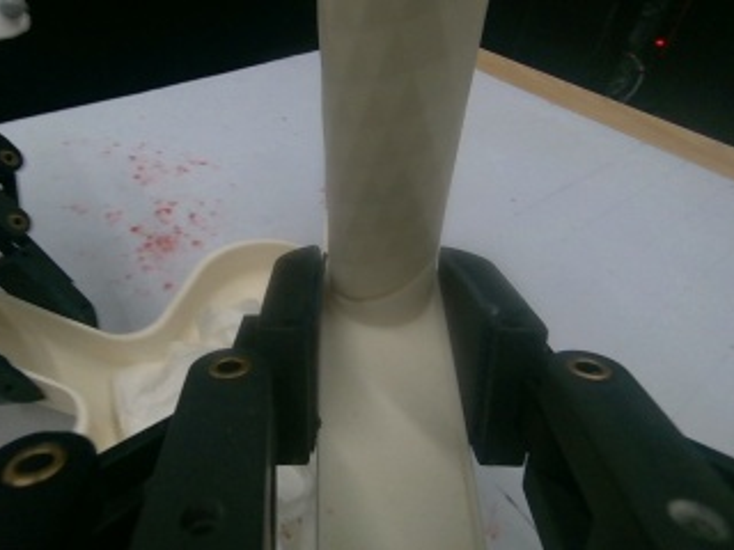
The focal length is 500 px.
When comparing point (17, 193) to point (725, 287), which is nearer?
point (17, 193)

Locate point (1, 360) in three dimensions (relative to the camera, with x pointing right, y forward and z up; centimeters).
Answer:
(-11.3, 14.6, -2.7)

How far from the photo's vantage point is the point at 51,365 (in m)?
0.169

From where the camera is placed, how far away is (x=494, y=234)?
27.6 cm

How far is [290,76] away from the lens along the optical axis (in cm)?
41.8

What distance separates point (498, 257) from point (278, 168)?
0.144 meters

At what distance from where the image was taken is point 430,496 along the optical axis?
0.248ft

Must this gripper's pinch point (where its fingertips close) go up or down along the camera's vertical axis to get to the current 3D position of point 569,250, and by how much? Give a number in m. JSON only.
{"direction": "up", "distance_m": 0.021}

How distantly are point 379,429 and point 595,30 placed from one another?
1.656m

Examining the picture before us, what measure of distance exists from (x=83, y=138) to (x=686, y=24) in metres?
1.840

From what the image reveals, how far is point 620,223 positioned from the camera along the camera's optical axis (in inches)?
11.57

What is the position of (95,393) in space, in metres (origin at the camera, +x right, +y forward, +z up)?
(-0.097, 0.172, -0.042)

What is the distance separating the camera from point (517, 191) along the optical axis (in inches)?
12.22

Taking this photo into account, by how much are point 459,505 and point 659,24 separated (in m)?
1.958

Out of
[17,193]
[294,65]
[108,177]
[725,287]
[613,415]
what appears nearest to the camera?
[613,415]

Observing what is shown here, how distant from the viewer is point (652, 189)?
1.064 feet

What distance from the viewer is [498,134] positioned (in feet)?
1.194

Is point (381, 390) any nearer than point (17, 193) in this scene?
Yes

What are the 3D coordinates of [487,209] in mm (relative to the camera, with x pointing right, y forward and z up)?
(69, 294, 38)

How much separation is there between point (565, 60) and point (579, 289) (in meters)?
1.414

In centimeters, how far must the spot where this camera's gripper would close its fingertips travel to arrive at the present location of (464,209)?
19.4

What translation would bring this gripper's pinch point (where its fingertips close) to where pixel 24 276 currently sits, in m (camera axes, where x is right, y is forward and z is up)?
(-0.119, 0.049, 0.008)

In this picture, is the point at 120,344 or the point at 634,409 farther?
the point at 120,344

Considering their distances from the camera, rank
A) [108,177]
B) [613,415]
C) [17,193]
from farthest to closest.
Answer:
[108,177]
[17,193]
[613,415]

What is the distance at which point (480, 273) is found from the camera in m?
0.096

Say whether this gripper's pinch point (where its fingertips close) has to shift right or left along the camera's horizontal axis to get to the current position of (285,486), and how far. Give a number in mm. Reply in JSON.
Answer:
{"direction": "left", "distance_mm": 29}

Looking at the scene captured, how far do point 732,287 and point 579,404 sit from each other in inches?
9.83
